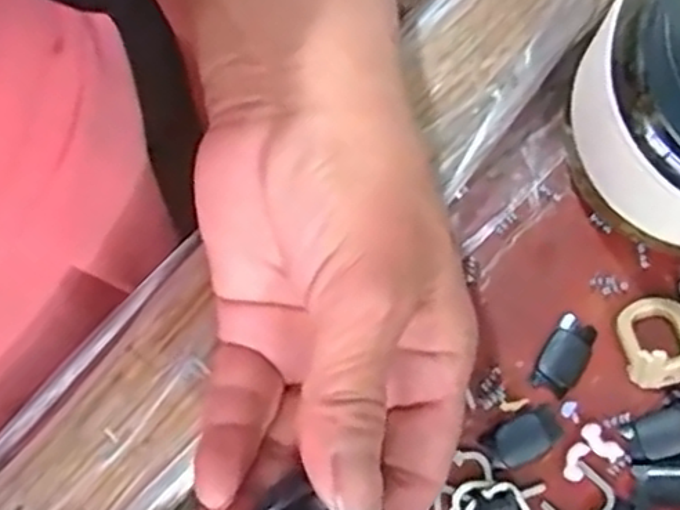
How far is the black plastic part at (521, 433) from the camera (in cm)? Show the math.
Opposite edges: (490, 459), (556, 419)
True size ~ 2.3 cm
Size in pixels = sqrt((556 - 490)**2 + (459 - 419)**2) = 77 px
Focal length ~ 840 px
Distance = focal length * true size / size in pixels = 840 * 2.3 / 77 = 25.1 cm
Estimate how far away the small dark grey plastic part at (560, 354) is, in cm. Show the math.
Opposite edges: (575, 315), (535, 385)
True size ~ 2.5 cm
Size in pixels = sqrt((575 - 535)**2 + (385 - 315)**2) = 81 px
Distance = focal length * true size / size in pixels = 840 * 2.5 / 81 = 25.9 cm
